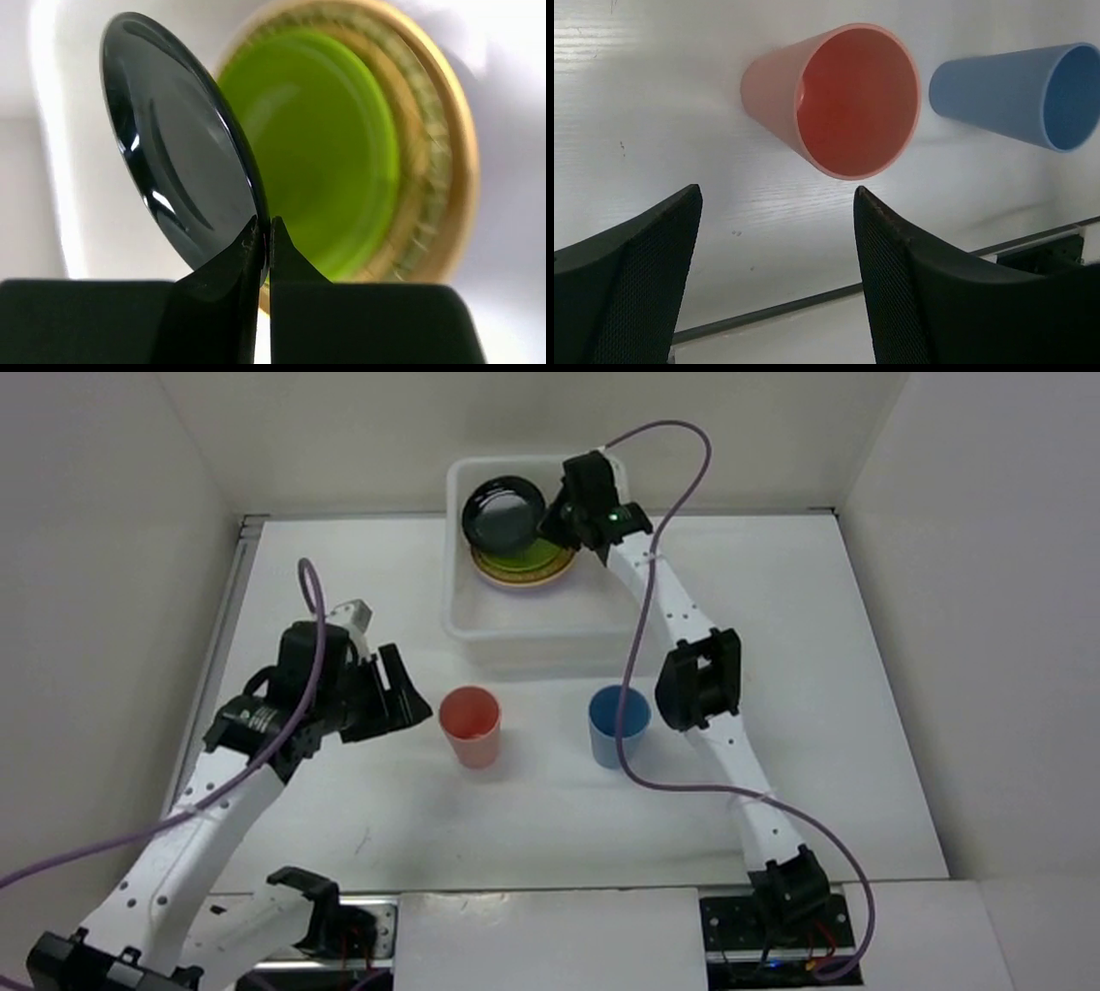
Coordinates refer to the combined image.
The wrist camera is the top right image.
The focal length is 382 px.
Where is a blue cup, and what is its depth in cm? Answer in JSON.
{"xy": [1022, 96], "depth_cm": 29.4}
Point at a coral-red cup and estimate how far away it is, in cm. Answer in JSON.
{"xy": [843, 101], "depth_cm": 28.8}
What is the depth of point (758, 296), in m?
0.358
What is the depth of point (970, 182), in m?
0.456
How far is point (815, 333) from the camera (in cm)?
38.9
